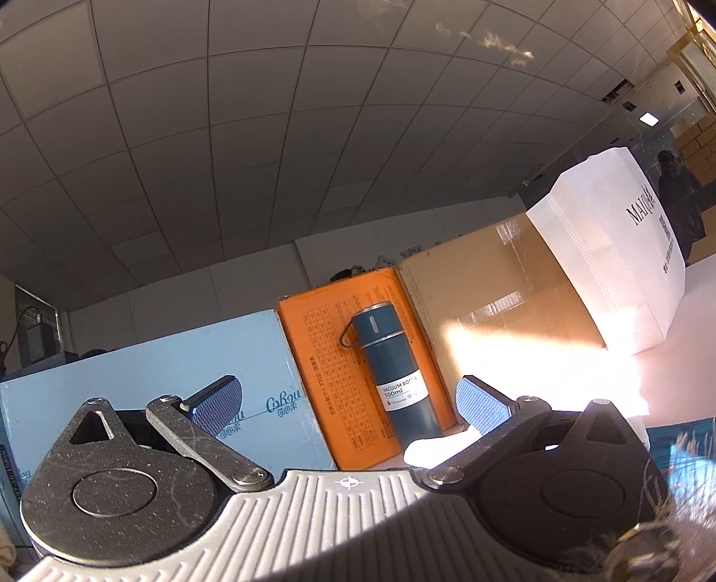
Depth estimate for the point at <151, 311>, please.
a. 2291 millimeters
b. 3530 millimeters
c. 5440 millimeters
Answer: b
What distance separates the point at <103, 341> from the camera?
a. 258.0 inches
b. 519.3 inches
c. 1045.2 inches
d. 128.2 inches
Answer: d
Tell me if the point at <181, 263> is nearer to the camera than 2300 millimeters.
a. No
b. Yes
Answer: a
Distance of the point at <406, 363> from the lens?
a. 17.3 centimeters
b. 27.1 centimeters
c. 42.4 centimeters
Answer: c
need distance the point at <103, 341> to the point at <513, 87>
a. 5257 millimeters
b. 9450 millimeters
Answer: a
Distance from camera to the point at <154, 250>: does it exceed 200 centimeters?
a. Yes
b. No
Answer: a
